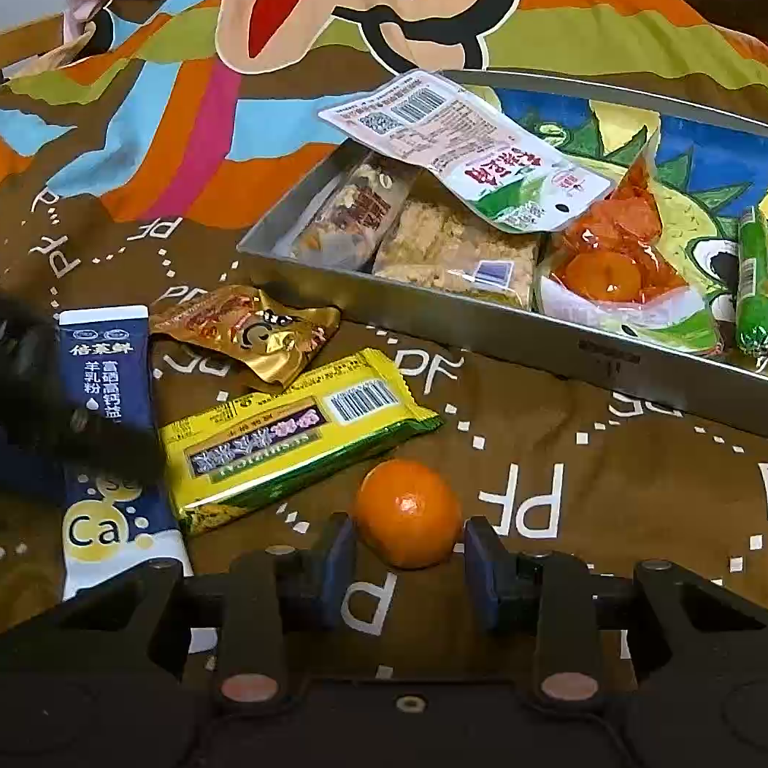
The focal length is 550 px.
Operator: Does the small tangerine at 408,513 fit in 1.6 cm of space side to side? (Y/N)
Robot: N.
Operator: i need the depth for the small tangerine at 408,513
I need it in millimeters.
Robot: Approx. 143 mm.
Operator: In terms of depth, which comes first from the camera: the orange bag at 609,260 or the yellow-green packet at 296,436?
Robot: The yellow-green packet.
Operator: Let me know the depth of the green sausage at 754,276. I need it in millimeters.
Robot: Approx. 204 mm.
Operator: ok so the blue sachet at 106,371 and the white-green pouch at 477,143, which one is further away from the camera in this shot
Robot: The white-green pouch.
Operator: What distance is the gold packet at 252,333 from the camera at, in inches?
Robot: Approx. 9 in.
